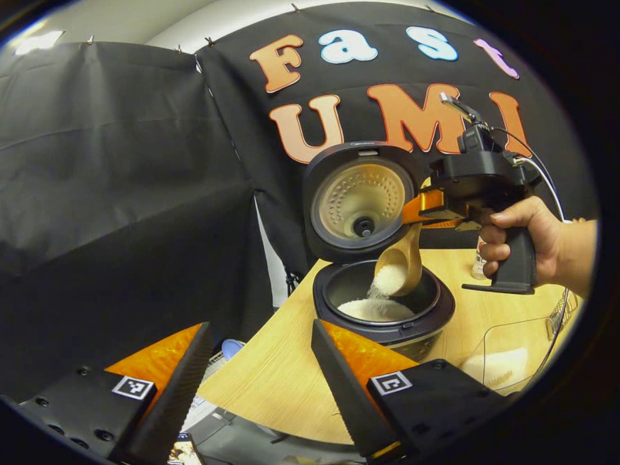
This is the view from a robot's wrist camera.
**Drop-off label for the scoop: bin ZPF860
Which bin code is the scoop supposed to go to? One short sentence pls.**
The scoop goes to bin ZPF860.

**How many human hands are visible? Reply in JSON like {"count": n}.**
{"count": 1}

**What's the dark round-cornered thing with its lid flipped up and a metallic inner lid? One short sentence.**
It's a rice cooker.

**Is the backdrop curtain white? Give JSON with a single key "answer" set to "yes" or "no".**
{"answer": "no"}

**Could you estimate how far the open rice cooker @ (389,307) is from the camera?**
It's about 420mm away.

